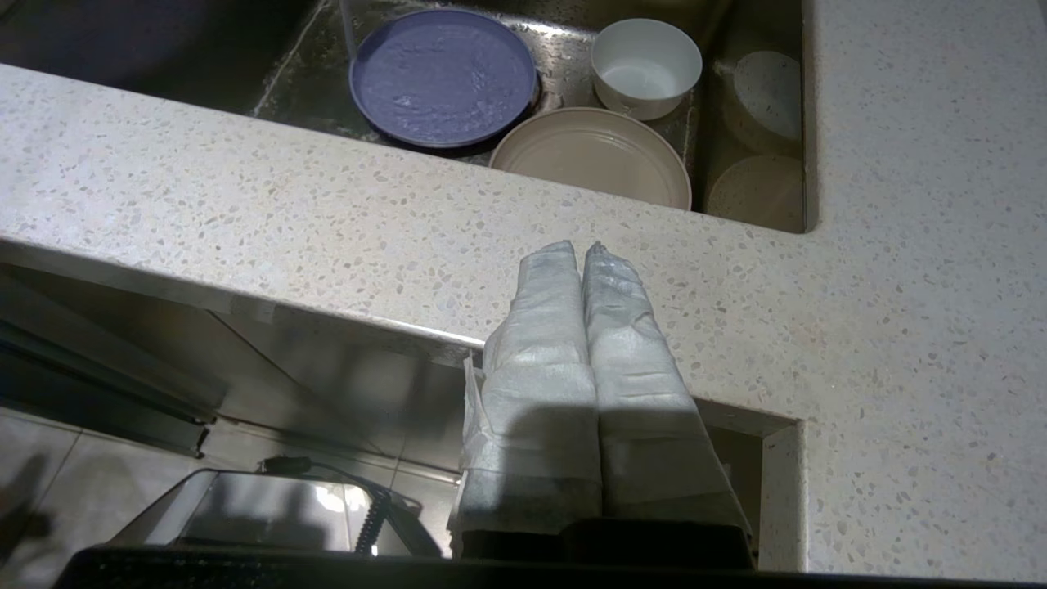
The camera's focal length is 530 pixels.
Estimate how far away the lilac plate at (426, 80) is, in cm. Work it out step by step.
True span ≈ 20.1 cm
Opposite edges: (348, 80), (537, 80)
Apparent span = 537 − 348 = 189 px
Depth = focal length × true span / apparent span = 530 × 20.1 / 189 = 56.4 cm
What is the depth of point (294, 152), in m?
0.274
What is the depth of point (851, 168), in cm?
28.6
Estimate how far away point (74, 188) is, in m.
0.259
